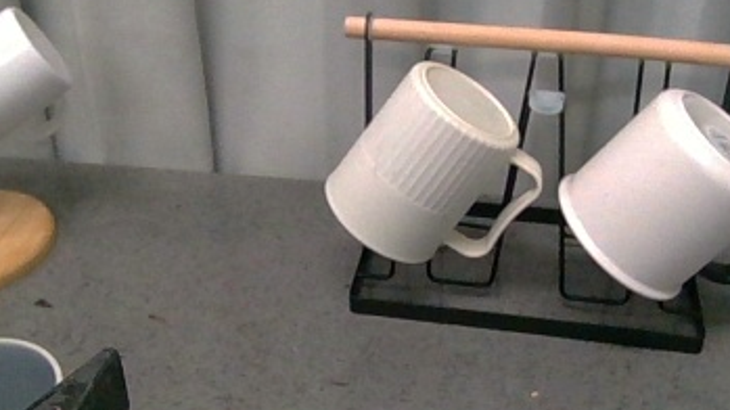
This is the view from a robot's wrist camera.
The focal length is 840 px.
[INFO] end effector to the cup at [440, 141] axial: 0.330m
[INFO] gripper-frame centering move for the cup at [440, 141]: right 0.021m, down 0.138m
